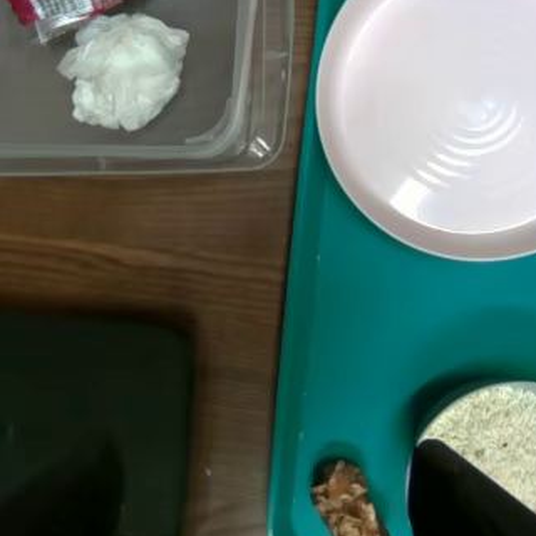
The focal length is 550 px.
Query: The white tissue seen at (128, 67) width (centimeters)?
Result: ~7.2 centimeters
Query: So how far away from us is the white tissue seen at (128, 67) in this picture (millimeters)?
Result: ~303 millimeters
